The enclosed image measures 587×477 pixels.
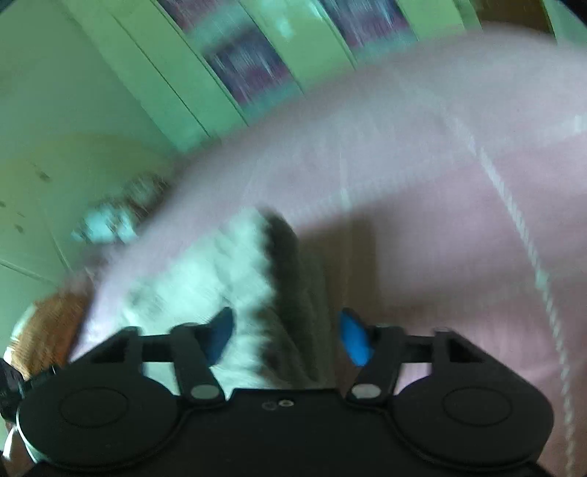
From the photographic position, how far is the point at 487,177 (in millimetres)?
211

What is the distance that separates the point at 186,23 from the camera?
1.151 metres

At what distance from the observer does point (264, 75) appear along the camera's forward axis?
1.411 m

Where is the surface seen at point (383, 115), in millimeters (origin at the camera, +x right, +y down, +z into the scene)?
(166, -235, 426)

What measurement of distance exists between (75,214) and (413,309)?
1.413 m

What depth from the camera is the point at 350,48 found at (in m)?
1.229

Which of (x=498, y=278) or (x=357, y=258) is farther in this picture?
(x=357, y=258)

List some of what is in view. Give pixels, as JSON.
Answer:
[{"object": "pants", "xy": [206, 279]}]

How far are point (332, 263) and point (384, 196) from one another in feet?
0.313

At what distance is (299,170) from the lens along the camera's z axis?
0.438 meters

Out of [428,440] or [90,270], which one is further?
[90,270]

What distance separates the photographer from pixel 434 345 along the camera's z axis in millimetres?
76

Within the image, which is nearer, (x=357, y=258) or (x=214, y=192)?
(x=357, y=258)

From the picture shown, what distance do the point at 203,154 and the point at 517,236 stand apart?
122.0 centimetres

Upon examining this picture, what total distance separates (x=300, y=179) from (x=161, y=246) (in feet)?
1.212

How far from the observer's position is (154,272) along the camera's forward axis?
0.500m

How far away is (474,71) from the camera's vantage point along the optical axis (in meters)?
0.369

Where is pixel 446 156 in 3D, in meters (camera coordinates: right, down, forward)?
(0.178, -0.103, 0.263)
